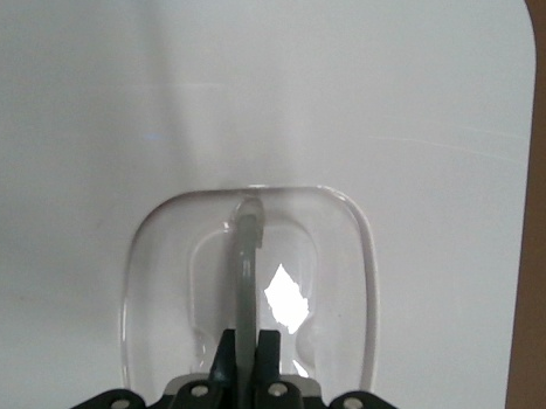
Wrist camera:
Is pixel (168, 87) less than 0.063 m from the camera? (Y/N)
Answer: N
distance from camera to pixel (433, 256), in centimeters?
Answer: 19.6 cm
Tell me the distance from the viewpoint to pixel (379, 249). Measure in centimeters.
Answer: 19.1 cm
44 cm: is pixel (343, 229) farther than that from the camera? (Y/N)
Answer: N
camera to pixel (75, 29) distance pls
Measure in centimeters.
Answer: 14.5 cm
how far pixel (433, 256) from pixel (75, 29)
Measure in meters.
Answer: 0.163 m
